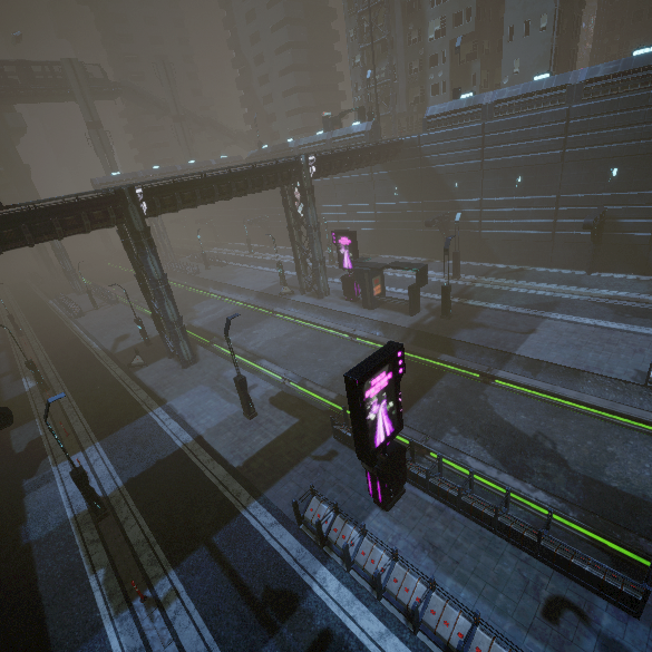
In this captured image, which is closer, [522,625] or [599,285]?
[522,625]

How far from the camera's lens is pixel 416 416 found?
18679 mm

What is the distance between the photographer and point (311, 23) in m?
60.5

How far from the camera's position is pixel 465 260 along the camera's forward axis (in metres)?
36.2

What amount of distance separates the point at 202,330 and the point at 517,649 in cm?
2869

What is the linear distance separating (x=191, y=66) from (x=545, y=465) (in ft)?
308

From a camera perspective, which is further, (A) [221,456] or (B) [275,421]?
(B) [275,421]

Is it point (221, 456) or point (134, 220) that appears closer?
point (221, 456)

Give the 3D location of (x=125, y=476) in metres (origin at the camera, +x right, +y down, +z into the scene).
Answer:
(-9.39, 7.03, 16.29)

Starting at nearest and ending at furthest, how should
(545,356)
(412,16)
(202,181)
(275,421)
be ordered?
(275,421)
(545,356)
(202,181)
(412,16)

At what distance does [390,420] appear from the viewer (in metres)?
11.9

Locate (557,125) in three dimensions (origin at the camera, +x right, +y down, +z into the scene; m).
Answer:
(16.90, -14.65, 26.79)

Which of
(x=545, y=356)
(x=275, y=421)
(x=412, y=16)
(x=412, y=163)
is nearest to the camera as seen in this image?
(x=275, y=421)

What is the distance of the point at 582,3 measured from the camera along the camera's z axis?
3875 centimetres

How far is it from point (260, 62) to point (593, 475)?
75408 millimetres

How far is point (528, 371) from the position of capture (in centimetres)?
1992

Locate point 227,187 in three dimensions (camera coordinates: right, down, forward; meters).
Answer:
(-6.63, -9.28, 23.90)

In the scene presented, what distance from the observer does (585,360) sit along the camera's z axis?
1900 centimetres

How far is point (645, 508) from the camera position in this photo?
12.8 meters

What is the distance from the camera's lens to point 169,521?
45.2 feet

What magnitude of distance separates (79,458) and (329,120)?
43070mm

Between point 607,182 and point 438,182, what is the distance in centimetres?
1317

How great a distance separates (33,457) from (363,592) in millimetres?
18557
